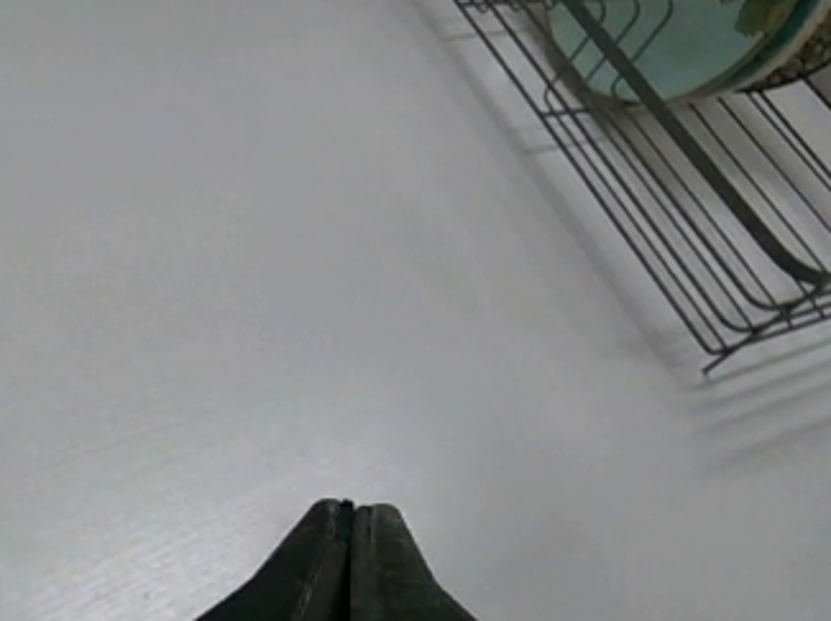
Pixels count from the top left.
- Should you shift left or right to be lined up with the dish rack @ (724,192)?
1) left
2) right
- 2)
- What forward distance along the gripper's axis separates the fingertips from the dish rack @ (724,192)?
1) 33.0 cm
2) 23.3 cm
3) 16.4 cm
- 1)
